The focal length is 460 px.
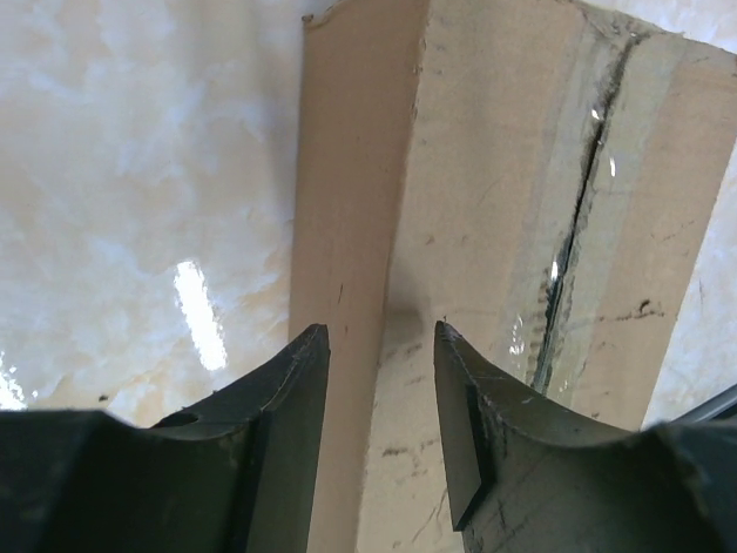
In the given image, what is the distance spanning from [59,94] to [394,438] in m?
0.18

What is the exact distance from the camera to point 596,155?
16.4 centimetres

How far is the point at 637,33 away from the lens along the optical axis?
0.15 metres

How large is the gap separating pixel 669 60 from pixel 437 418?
0.515 feet

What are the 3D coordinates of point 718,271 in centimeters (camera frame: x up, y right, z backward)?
(0.4, 33.0, -42.0)

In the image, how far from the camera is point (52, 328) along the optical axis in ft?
0.66

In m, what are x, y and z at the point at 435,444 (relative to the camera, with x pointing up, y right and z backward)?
(-0.065, 0.026, -0.178)

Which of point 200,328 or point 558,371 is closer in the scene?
point 558,371

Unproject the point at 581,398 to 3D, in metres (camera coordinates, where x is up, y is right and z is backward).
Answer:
(-0.057, 0.099, -0.210)

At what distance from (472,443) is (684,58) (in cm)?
17.0

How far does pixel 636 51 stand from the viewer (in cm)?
15.5

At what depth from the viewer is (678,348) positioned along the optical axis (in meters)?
0.43

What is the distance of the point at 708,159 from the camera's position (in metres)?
0.19

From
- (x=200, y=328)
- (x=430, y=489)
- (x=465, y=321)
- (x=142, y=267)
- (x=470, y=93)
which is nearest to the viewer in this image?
(x=470, y=93)

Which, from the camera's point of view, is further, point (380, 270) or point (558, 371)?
point (558, 371)

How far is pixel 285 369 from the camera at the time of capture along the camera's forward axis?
0.10 m

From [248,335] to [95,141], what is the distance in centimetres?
11.2

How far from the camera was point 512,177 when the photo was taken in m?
0.15

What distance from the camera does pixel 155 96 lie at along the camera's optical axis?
0.19m

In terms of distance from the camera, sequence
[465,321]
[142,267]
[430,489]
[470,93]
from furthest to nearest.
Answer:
[142,267], [430,489], [465,321], [470,93]

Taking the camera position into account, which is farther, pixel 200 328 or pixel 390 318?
pixel 200 328

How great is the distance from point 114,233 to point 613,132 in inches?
8.09

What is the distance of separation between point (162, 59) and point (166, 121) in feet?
0.08
